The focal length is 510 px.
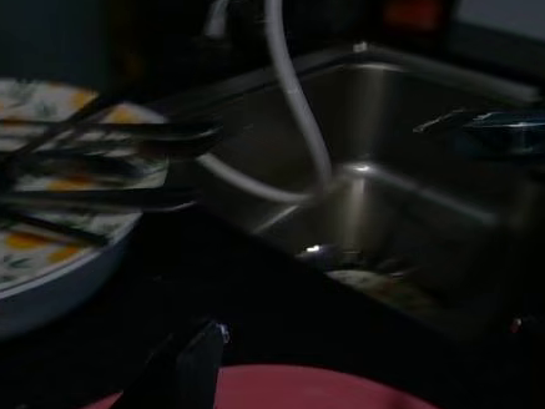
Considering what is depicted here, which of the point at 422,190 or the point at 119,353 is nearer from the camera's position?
the point at 119,353

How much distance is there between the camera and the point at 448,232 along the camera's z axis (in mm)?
600

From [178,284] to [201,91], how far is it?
0.840ft

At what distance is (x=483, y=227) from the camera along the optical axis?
600 millimetres

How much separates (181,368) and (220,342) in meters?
0.016

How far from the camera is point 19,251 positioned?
0.204 m

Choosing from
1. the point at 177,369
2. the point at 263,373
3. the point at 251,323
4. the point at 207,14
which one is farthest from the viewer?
the point at 207,14

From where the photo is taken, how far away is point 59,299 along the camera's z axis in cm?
20.8

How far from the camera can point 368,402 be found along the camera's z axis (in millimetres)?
184

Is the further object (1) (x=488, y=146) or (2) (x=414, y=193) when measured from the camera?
(2) (x=414, y=193)

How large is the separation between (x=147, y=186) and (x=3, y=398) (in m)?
0.102

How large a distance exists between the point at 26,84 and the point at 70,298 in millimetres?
157

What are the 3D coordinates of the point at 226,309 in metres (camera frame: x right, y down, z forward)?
(-0.022, 0.052, 0.251)

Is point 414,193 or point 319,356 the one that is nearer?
point 319,356

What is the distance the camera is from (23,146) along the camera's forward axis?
10.02 inches

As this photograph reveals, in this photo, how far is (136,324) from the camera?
23.7 centimetres

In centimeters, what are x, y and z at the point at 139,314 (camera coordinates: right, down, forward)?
(-6.3, 5.2, 24.4)

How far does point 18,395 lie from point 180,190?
103 mm

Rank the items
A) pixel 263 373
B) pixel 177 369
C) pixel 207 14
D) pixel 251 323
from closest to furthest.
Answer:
pixel 177 369, pixel 263 373, pixel 251 323, pixel 207 14

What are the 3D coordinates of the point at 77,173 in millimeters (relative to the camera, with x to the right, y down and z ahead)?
(-90, -14, 245)

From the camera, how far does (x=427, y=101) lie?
0.615 metres

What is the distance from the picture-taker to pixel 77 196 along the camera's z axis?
0.742 ft

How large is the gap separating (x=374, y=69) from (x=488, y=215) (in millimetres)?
231
